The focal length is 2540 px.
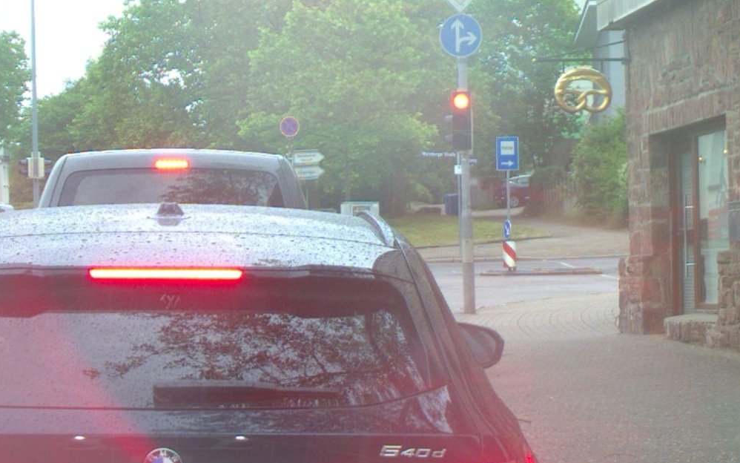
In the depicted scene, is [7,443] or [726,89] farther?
[726,89]

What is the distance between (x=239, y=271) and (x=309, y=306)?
0.56 feet

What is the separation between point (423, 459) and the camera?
17.7 ft

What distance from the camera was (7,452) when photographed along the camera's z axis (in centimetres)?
530

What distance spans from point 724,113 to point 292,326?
18.6 metres

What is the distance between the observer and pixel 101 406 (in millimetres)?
5320

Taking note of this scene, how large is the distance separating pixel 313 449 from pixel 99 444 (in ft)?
1.47

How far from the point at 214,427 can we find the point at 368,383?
0.35 metres

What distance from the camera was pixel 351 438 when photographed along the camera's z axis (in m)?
5.40

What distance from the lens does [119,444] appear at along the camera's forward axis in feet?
17.5

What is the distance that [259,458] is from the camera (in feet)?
17.3

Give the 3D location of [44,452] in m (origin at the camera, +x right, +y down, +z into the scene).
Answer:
(-0.68, 0.46, 5.31)

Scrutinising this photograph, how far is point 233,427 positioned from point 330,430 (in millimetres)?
208

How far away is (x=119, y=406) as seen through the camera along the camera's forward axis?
210 inches

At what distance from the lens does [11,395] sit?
5271 millimetres

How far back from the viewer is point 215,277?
530 centimetres

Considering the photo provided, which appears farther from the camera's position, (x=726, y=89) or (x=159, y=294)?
(x=726, y=89)

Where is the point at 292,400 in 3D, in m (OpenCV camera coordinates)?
(-0.16, 0.35, 5.35)

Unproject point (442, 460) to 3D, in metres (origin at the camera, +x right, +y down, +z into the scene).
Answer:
(0.15, 0.48, 5.41)

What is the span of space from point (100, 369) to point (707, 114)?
19.5 meters
